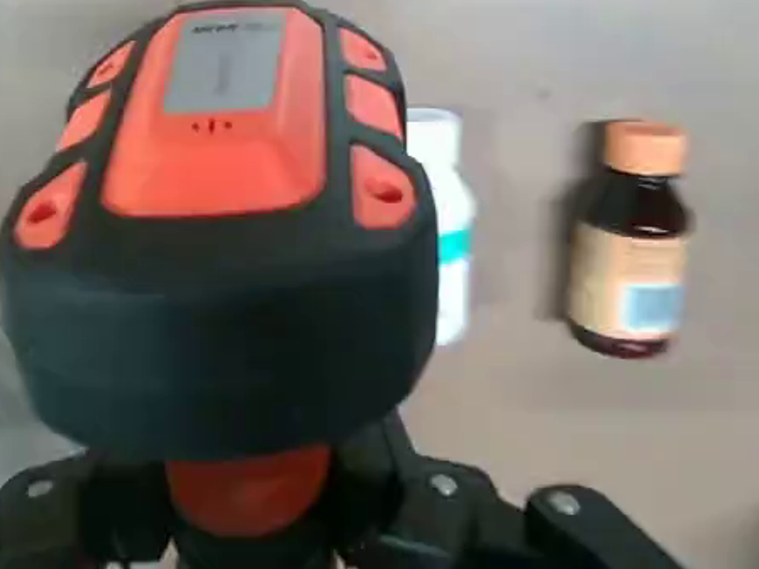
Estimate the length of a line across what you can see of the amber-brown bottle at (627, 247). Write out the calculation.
Real span ≈ 10.1 cm
Edge pixels: (619, 356), (638, 121)
Apparent span = sqrt((638 - 619)^2 + (356 - 121)^2) = 236 px
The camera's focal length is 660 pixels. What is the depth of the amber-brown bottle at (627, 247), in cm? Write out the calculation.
Distance = focal length * real span / apparent span = 660 * 10.1 / 236 = 28.2 cm
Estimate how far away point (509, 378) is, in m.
0.340
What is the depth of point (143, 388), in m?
0.073
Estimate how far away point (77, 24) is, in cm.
29.1
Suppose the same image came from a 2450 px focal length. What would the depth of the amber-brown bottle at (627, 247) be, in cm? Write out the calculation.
Distance = focal length * real span / apparent span = 2450 * 10.1 / 236 = 104.9 cm
